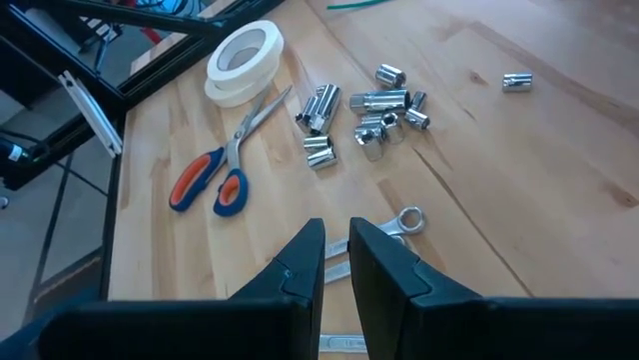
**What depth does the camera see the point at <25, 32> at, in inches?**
Around 17.8 inches.

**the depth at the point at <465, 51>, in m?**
I'd estimate 0.319 metres.

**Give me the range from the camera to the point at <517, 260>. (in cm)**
Estimated at 21.1 centimetres.

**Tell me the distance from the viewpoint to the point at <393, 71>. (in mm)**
Looks like 321 millimetres.

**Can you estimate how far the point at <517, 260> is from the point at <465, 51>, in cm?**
Somewhere around 20.9 centimetres.

